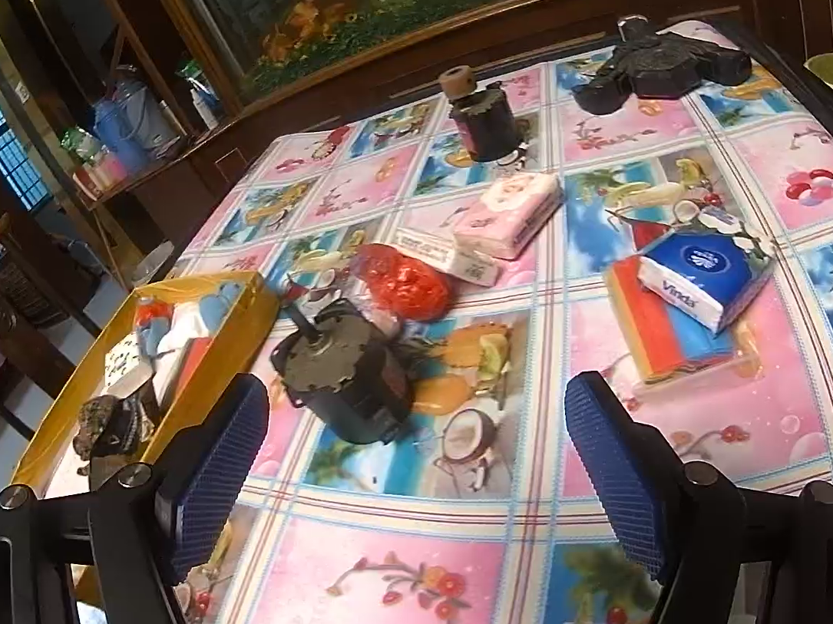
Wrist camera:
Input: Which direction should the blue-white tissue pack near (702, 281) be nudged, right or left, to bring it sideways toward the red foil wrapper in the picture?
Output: left
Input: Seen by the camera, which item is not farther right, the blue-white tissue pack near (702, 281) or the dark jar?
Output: the dark jar
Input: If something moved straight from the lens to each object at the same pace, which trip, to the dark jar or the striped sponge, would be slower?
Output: the dark jar
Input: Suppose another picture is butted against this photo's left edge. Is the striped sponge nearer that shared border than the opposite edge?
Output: no
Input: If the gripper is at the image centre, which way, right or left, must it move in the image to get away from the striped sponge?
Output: left
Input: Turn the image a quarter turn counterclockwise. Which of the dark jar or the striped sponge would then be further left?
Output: the dark jar
